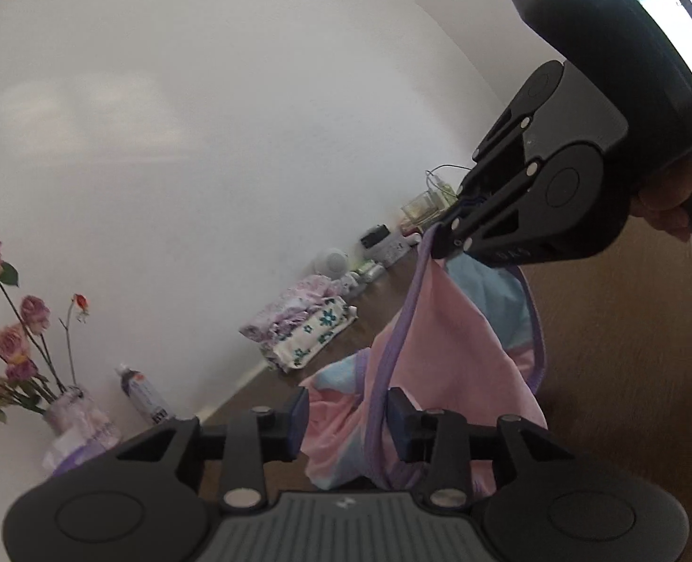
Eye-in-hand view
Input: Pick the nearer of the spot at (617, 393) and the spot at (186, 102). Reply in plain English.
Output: It looks like the spot at (617, 393) is nearer.
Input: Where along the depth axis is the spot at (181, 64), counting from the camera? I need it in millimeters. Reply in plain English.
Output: It's about 795 mm away.
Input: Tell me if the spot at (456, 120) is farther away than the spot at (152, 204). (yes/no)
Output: Yes
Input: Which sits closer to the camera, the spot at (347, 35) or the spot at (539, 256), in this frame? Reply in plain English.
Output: The spot at (539, 256) sits closer.
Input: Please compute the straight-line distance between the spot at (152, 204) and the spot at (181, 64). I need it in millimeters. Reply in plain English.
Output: It comes to 453 mm.
